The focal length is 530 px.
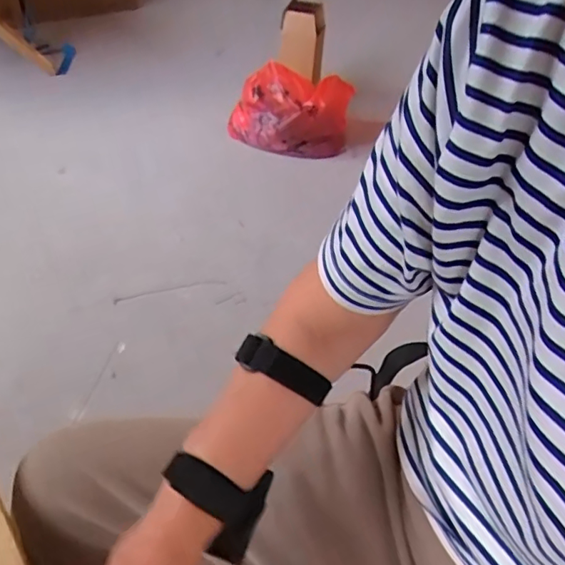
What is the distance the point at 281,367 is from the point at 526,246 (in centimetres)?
18.7

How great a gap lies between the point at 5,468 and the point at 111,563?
827 mm

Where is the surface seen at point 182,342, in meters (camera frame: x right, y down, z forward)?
(-0.233, 0.140, 1.227)

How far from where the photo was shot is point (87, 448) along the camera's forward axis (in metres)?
0.48

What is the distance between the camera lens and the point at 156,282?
4.284ft

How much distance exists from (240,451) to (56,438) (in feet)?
0.72

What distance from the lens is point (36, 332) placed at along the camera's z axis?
4.030 feet

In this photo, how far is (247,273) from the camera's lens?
1.37 meters

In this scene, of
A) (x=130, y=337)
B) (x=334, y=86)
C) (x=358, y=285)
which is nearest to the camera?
(x=358, y=285)

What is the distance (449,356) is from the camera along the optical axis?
302mm

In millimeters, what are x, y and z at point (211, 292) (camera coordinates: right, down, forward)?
(-178, 24, 1321)

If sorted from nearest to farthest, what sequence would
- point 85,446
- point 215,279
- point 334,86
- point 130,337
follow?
point 85,446
point 130,337
point 215,279
point 334,86

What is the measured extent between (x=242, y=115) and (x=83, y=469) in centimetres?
142.8

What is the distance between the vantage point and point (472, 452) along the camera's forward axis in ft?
0.98

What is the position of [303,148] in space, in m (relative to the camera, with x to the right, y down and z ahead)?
(0.069, -0.442, 1.734)

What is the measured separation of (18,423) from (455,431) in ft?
3.35

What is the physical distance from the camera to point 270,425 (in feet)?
1.23

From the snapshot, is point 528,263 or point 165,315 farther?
point 165,315

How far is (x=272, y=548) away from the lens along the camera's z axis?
0.41 meters

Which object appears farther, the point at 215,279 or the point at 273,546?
the point at 215,279

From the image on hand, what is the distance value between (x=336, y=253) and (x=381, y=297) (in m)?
0.04

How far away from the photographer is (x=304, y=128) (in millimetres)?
1688

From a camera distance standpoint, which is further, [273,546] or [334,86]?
[334,86]
